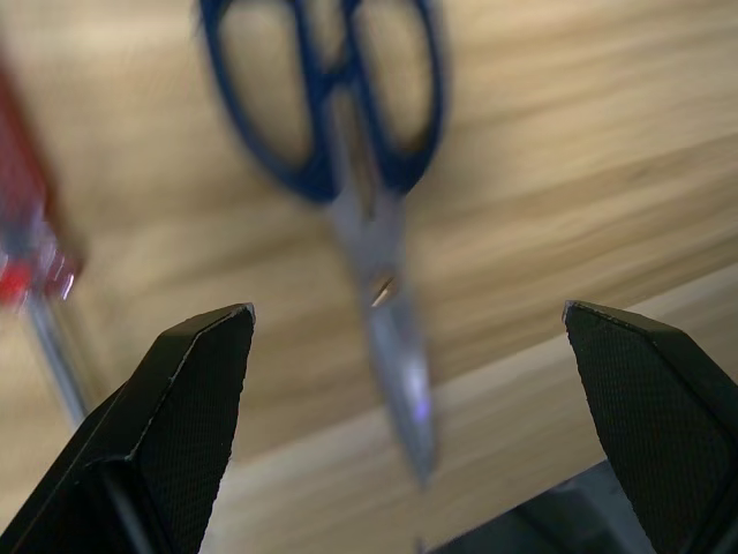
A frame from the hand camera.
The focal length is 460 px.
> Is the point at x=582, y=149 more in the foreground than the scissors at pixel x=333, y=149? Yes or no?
no
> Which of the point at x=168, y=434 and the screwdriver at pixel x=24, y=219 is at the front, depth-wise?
the point at x=168, y=434
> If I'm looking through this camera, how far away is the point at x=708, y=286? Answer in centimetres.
20.0 centimetres
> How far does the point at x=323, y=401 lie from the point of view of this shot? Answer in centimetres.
15.0 centimetres
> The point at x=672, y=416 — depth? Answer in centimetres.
6.8 centimetres
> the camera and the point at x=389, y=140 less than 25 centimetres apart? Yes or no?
yes
